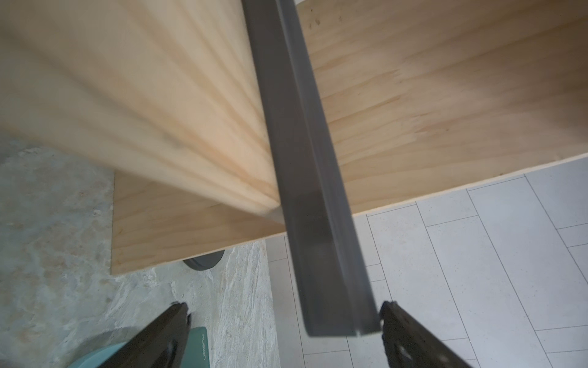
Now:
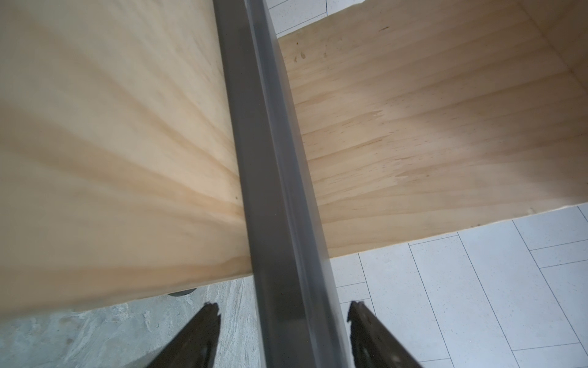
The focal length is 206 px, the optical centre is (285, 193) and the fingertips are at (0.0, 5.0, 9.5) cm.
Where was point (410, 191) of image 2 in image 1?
[430, 146]
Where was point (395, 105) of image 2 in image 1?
[413, 63]
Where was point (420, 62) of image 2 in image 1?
[437, 17]
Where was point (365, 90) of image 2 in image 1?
[382, 50]
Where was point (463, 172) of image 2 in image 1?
[485, 123]
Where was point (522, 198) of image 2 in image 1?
[549, 145]
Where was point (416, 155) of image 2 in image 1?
[436, 110]
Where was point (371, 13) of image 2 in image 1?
out of view
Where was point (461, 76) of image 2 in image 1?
[483, 27]
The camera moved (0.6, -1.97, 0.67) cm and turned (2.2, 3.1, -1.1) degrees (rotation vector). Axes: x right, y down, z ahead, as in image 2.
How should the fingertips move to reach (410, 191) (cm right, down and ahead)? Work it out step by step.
Same point in image 1: (430, 146)
Lens distortion: small, but non-square pixels can throw off triangulation
Depth ≈ 12.7 cm
Right of the camera = (x − centre x) × depth ÷ focal length = (410 − 285) × 12.7 ÷ 206 = 7.7 cm
Down from the camera = (y − centre y) × depth ÷ focal length = (191 − 193) × 12.7 ÷ 206 = -0.1 cm
From the fingertips = (right, down, depth) − fingertips = (7.7, -0.1, 12.7) − (0.0, 5.0, 9.5) = (7.7, -5.1, 3.2) cm
Would closing now pinch that exact spot? no
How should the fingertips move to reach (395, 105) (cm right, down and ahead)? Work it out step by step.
Same point in image 1: (413, 63)
Lens distortion: small
Without the rotation = (413, 63) rotated by (-2.2, -3.1, 1.1) degrees = (398, 80)
Shift in y = 80 − 105 = -25 px
Pixels from centre = 80 − 193 = -113 px
Depth = (focal length × move down − pixels from centre × move ahead) ÷ shift = (206 × (-1.97) − (-113) × 0.67) ÷ (-25) = (-405.82 − (-75.71)) ÷ (-25) = -330.11 ÷ (-25) = 13.2 cm
Right of the camera ≈ 7.0 cm
Down from the camera ≈ -5.3 cm
From the fingertips = (right, down, depth) − fingertips = (7.0, -5.3, 13.2) − (0.0, 5.0, 9.5) = (7.0, -10.3, 3.7) cm
Would closing now pinch that exact spot? no
